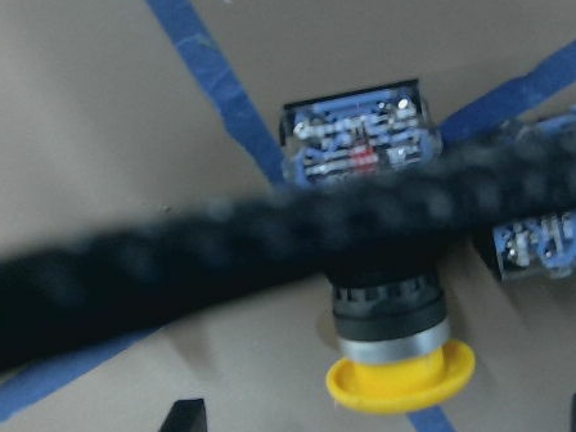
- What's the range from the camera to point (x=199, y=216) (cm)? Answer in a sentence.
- Point (x=199, y=216) sits 17 centimeters from the camera.
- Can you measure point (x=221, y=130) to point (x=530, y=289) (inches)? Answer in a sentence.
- Point (x=530, y=289) lies at a distance from point (x=221, y=130) of about 4 inches.
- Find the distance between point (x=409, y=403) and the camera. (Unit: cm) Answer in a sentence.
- In this image, the depth of point (x=409, y=403) is roughly 15 centimeters.
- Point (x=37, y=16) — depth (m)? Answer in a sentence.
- Along the camera's viewing axis, point (x=37, y=16) is 0.16 meters out.
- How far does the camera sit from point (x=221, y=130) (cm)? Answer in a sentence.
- The camera sees point (x=221, y=130) at a depth of 17 centimeters.
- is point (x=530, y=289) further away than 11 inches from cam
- no
